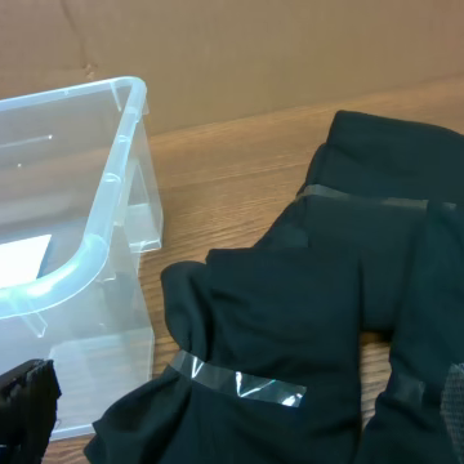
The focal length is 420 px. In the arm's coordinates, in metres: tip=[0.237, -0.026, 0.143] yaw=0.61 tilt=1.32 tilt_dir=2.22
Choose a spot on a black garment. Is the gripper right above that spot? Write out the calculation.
Black garment: pixel (263, 303)
Spot straight below the gripper: below the picture
Gap right in the picture ≈ -0.008 m
Gap up in the picture ≈ 0.123 m
Picture right, in the arm's axes = (cos(yaw), sin(yaw)) = (cos(0.61), sin(0.61)) = (0.820, 0.573)
Picture up, in the arm's axes = (-sin(yaw), cos(yaw)) = (-0.573, 0.820)
Move = gap right · picture right + gap up · picture up = -0.008 · (0.820, 0.573) + 0.123 · (-0.573, 0.820) = (-0.077, 0.096) m
New position = tip + move = (0.237, -0.026) + (-0.077, 0.096) = (0.160, 0.070) m
Length of the move = √((-0.077)² + 0.096²) = 0.123 m
Lined up (within 0.02 m)? 0.123 ≥ 0.02, so no
